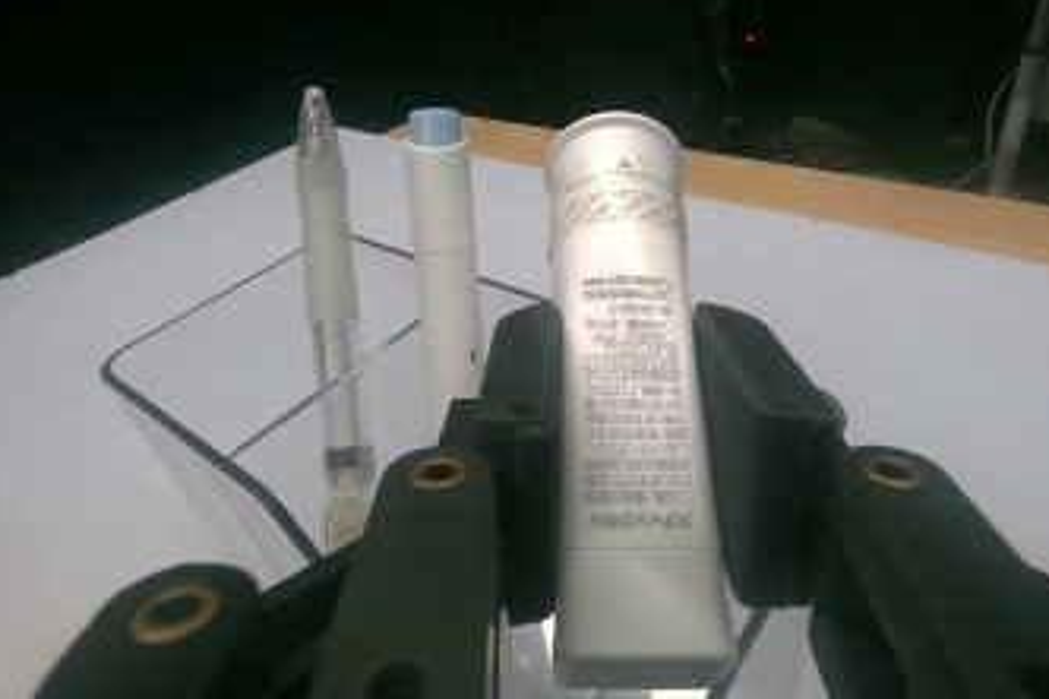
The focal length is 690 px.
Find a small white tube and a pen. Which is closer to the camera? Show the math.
Small white tube: at (437, 143), depth ≈ 13.4 cm
Pen: at (323, 178), depth ≈ 15.9 cm
Compare the depths: 13.4 < 15.9
Closer to the camera: small white tube
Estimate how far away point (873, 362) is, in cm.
25.7
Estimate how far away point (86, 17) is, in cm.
66.9
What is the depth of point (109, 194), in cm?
69.0
